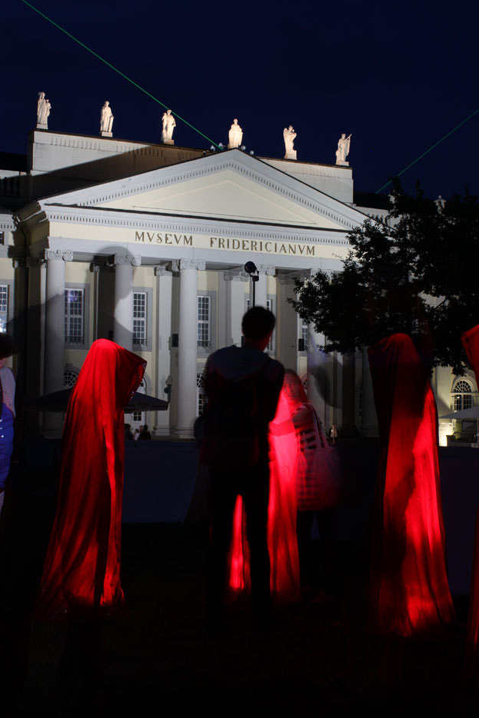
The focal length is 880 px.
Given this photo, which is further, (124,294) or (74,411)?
(124,294)

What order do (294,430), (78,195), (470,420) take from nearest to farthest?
(294,430) < (78,195) < (470,420)

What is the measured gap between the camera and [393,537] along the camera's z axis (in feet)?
20.4

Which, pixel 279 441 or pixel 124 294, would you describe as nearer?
pixel 279 441

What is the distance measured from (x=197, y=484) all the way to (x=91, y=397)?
20.2ft

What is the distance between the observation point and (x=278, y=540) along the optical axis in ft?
25.3

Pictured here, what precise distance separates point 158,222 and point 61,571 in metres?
34.8

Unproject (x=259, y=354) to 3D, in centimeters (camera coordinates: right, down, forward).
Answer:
(14, -3, 600)

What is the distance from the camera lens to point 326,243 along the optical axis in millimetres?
43694

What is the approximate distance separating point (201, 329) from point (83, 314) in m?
6.15

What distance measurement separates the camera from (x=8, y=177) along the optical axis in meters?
42.9

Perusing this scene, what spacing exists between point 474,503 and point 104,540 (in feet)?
13.5

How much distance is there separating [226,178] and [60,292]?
9675mm

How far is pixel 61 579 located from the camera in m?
6.82

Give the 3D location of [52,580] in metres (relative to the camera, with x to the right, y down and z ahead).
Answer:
(-1.46, 1.74, 6.92)

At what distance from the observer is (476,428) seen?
46473 millimetres

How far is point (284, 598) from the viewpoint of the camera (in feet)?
24.9

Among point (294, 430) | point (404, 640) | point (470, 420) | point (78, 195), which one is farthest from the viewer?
point (470, 420)

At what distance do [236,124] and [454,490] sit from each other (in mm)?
36114

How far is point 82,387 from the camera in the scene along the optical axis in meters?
6.70

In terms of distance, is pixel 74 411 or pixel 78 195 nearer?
pixel 74 411

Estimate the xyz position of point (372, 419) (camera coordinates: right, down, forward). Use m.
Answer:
(6.88, 3.12, 45.77)

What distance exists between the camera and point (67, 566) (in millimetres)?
6767
